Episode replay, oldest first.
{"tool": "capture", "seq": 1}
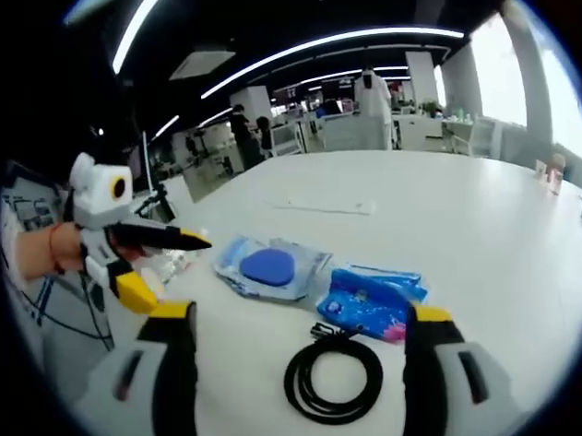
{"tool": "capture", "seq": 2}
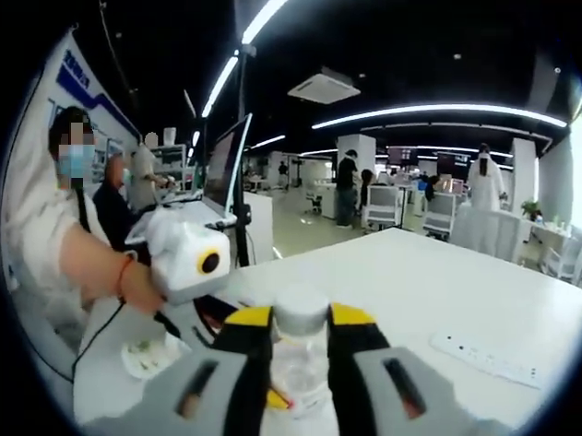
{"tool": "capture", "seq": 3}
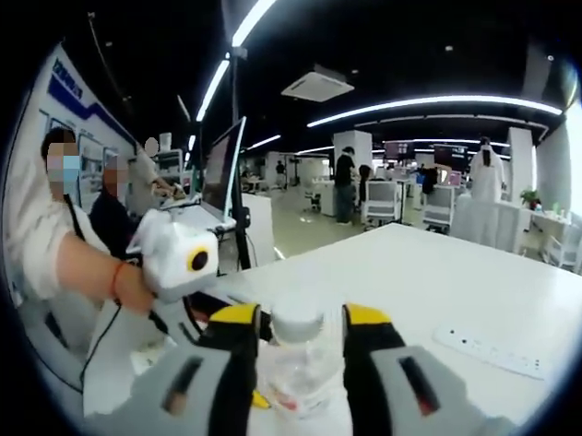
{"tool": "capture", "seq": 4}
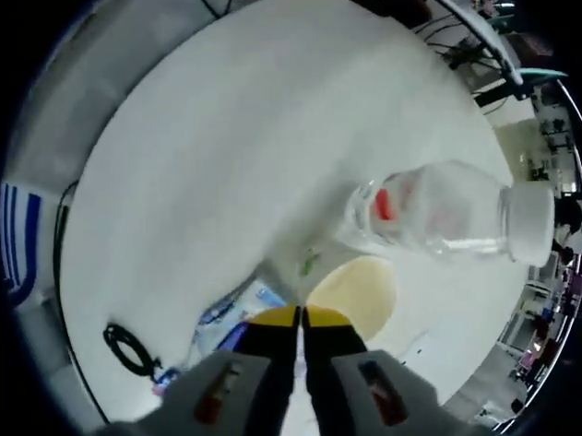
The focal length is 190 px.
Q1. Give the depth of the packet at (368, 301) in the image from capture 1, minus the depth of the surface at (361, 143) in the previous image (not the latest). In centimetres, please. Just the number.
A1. -474.4

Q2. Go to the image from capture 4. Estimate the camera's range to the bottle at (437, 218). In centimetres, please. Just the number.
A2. 6.9

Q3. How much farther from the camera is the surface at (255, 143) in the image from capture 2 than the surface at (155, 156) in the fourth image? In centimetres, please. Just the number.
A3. 510.2

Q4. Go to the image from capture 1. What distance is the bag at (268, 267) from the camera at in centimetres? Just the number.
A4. 32.9

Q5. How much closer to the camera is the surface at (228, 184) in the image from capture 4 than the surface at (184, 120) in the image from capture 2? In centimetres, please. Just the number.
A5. 374.5

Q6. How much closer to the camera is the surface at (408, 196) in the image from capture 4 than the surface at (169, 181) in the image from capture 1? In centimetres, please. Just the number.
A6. 176.0

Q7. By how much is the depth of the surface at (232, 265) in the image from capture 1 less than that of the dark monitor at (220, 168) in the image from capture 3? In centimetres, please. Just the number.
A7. 13.1

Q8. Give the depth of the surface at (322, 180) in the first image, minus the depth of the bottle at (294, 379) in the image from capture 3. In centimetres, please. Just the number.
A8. 56.3

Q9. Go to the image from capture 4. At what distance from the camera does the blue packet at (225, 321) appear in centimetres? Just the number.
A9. 17.5

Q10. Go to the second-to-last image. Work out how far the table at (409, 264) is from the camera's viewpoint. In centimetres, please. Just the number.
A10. 46.1

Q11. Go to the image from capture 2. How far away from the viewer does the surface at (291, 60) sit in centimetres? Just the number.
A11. 212.5

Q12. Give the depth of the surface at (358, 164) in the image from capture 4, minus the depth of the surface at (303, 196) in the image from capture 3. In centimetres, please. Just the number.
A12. -502.8

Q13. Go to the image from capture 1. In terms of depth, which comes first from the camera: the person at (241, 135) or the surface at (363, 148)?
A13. surface at (363, 148)

